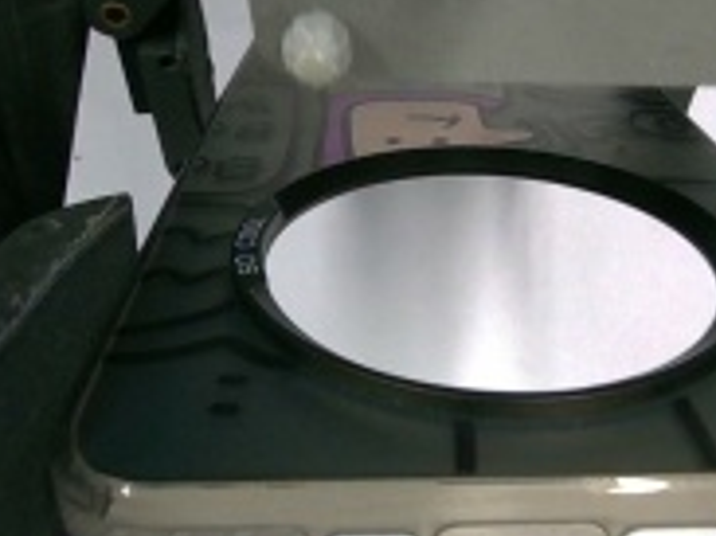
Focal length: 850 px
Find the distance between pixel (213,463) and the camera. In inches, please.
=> Pixel (213,463) sits about 2.8 inches away.
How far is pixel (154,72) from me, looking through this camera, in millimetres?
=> The depth is 148 millimetres.
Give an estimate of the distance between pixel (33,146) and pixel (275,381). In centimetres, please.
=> It's about 27.1 centimetres.
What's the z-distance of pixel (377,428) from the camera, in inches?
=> Around 2.9 inches.
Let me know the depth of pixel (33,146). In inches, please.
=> I'd estimate 12.6 inches.
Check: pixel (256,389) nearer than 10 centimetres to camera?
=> yep
